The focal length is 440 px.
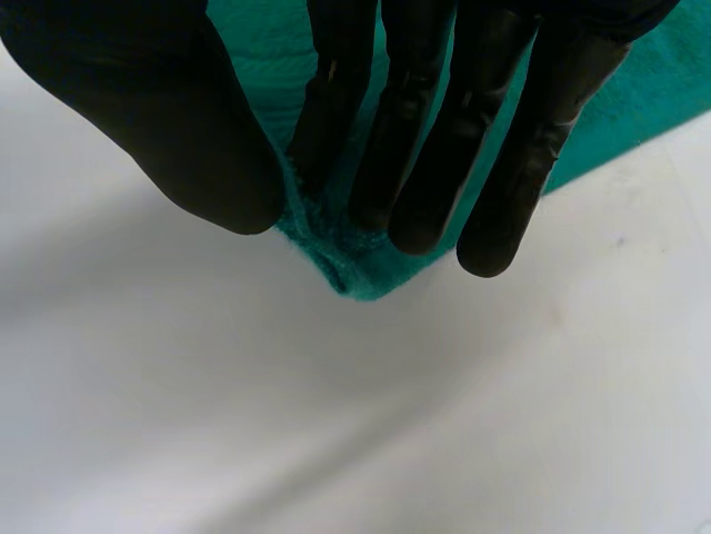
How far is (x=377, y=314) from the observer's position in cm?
18.6

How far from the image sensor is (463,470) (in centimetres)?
19.3

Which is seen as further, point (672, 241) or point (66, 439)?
point (672, 241)

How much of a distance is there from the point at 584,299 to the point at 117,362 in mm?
204

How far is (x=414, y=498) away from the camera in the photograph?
189 millimetres

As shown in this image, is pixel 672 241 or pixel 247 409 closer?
pixel 247 409

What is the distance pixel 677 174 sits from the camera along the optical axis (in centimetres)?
22.8

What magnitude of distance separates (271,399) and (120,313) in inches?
2.73

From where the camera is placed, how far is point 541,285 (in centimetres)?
19.7

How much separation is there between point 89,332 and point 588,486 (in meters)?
0.23

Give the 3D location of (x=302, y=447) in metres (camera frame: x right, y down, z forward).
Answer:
(-0.020, 0.077, 0.181)

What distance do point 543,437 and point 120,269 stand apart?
0.20 metres

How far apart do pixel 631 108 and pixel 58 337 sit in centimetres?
28.5

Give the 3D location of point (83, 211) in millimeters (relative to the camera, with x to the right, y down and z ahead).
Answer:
(-107, -21, 173)

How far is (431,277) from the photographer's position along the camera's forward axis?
190 millimetres

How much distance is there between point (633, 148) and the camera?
22.1 centimetres

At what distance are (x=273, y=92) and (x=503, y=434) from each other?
0.585 feet

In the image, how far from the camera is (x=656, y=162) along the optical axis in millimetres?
225

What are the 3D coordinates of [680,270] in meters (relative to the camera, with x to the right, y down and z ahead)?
(0.167, 0.004, 0.220)

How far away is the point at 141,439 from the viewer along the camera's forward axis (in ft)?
0.57
